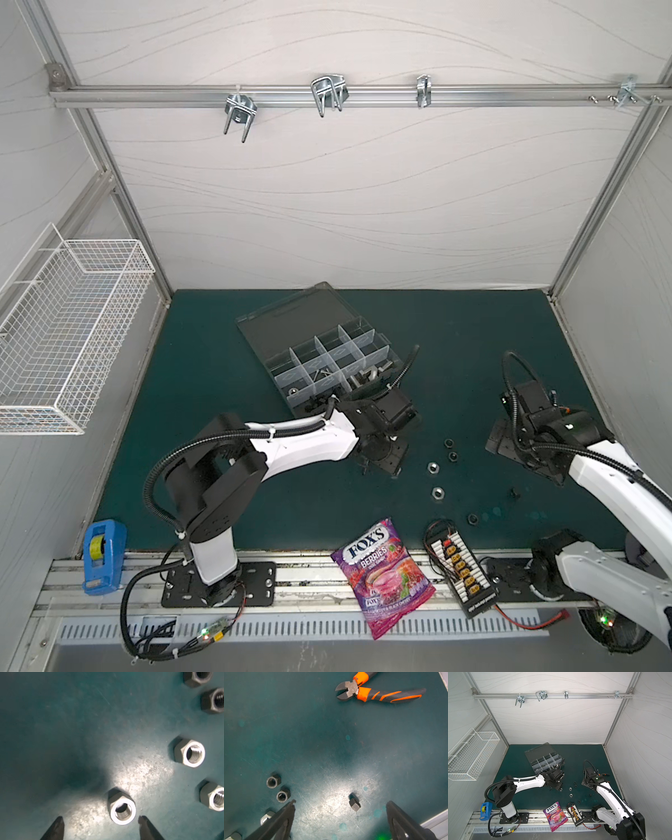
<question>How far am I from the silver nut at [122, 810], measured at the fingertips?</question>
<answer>1.8 inches</answer>
